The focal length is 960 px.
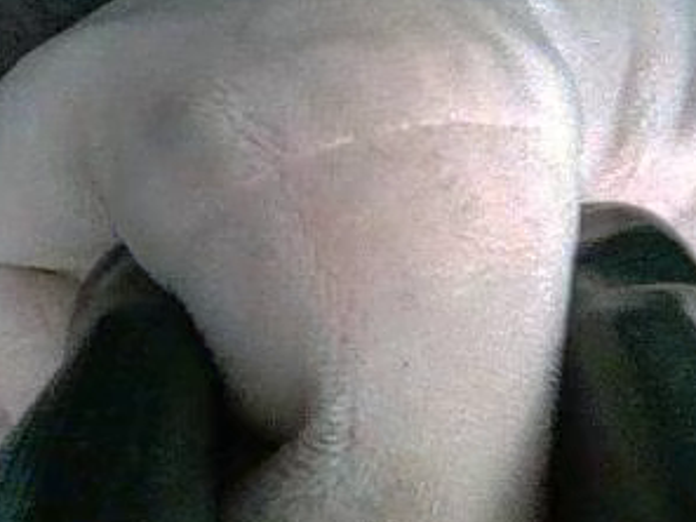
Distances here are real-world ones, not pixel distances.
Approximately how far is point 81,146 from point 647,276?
2.01 inches

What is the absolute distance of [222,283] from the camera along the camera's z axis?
6.8cm

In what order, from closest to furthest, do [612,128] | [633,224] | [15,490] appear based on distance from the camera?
[15,490], [633,224], [612,128]

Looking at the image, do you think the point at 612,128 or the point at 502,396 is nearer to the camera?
the point at 502,396

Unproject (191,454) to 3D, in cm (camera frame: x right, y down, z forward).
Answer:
(-1.0, 1.2, 6.1)

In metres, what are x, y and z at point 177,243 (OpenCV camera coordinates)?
(-0.013, -0.001, 0.071)

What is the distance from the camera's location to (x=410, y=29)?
2.98 inches

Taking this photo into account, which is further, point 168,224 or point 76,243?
point 76,243

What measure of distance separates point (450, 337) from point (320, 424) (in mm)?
11

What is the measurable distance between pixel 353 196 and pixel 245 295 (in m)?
0.010

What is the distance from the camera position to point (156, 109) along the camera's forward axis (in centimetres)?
7.6

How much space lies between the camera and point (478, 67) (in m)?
0.074

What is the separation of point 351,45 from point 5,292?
55 millimetres

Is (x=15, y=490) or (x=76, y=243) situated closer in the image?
(x=15, y=490)

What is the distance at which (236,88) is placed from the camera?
0.236 feet

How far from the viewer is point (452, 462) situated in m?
0.068

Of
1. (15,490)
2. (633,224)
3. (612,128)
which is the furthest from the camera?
(612,128)

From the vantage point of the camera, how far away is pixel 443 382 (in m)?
0.067

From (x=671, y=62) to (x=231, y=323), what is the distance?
0.227 ft

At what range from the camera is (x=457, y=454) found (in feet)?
0.224

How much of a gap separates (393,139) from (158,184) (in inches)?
0.74

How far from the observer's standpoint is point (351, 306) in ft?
0.216

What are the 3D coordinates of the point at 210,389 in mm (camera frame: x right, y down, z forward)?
(-10, 9, 66)
